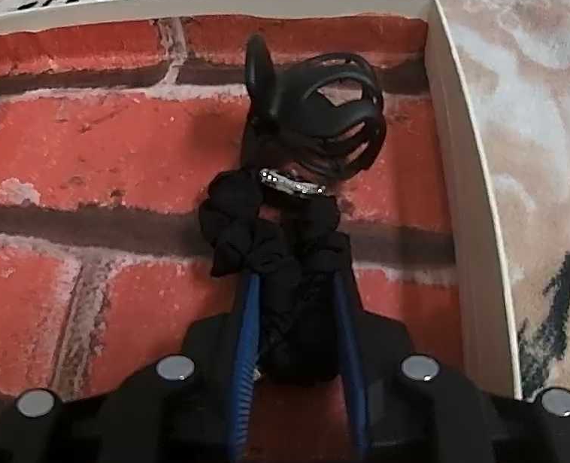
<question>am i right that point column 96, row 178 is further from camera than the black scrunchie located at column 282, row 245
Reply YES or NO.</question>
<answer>YES</answer>
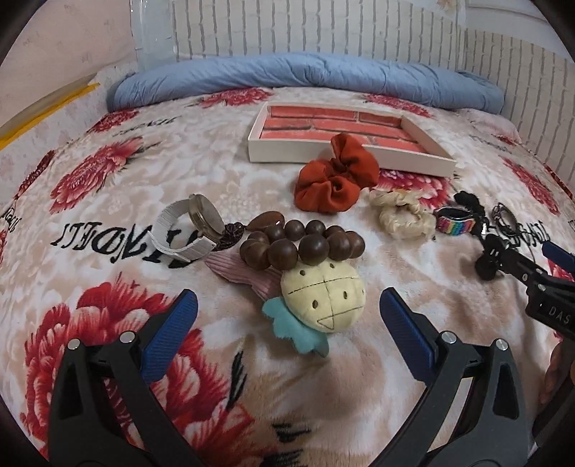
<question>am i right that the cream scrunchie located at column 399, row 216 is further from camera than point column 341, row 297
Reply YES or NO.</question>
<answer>YES</answer>
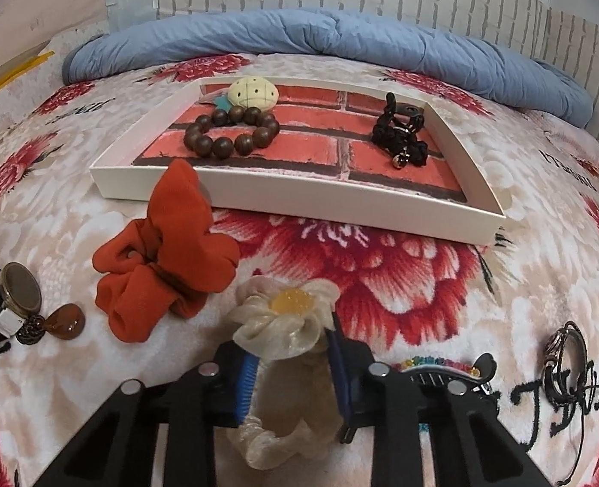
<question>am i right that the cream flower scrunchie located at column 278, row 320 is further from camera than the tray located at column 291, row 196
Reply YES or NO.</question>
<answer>NO</answer>
